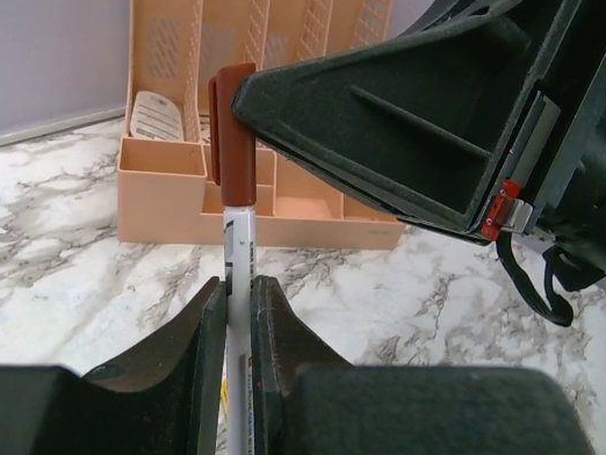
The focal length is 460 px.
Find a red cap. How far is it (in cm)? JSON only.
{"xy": [232, 141], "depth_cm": 13.4}
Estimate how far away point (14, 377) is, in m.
0.033
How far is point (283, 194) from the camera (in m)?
0.551
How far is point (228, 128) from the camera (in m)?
0.134
